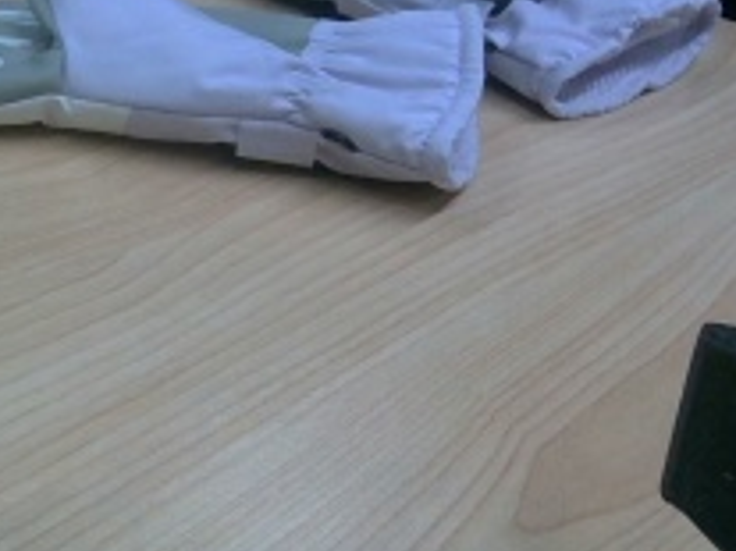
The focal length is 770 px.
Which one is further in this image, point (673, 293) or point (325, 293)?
point (673, 293)

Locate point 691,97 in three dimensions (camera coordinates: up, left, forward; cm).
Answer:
(7.5, -13.5, 36.7)

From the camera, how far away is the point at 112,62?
0.260 meters

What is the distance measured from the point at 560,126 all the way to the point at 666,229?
0.077 metres

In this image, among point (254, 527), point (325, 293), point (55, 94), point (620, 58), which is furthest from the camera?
point (620, 58)

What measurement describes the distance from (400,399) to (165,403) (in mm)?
55

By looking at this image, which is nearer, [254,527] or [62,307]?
[254,527]

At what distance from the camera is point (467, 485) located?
168 mm

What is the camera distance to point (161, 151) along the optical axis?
0.276 metres

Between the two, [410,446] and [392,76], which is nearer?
[410,446]

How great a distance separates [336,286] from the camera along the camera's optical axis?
0.221 meters

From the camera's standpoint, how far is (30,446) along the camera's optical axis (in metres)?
0.156

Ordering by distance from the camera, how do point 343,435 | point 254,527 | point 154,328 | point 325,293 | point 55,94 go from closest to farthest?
point 254,527 → point 343,435 → point 154,328 → point 325,293 → point 55,94

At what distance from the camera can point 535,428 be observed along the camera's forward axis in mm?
186

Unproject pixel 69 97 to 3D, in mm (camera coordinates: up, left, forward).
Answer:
(63, 104, 260)

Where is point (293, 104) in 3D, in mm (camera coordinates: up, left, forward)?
(55, 25, 251)

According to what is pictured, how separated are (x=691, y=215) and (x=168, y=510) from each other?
205 millimetres

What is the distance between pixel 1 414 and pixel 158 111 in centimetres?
12.6

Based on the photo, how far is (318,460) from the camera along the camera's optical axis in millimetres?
167

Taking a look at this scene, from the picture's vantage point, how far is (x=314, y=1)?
430mm

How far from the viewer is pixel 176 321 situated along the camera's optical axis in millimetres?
198

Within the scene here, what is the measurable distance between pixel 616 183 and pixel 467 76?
6.6 cm

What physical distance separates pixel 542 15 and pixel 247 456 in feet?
0.824
